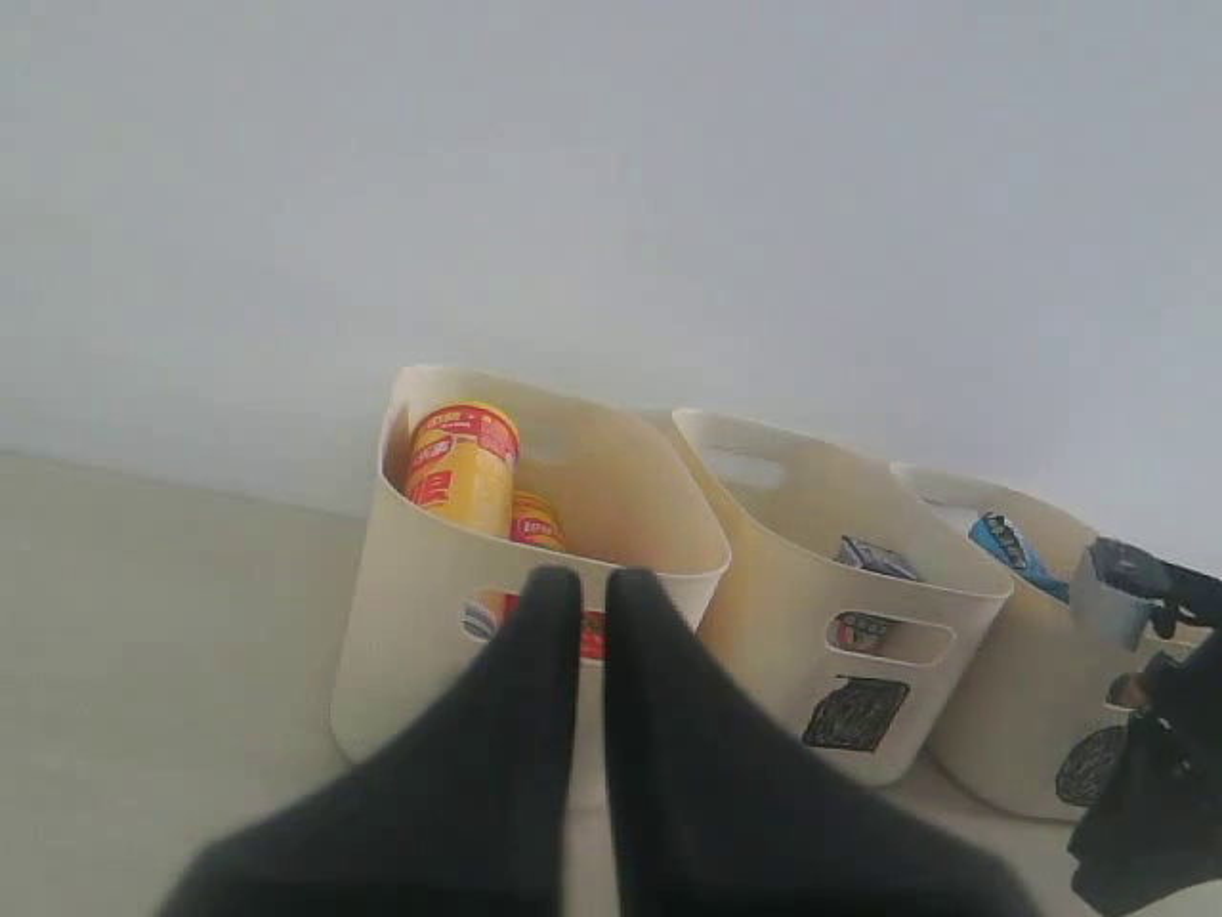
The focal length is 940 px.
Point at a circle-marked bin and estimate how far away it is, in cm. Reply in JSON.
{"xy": [787, 491], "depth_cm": 74.1}
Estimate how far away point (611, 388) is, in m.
0.696
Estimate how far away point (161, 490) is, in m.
0.665
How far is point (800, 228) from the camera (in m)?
0.668
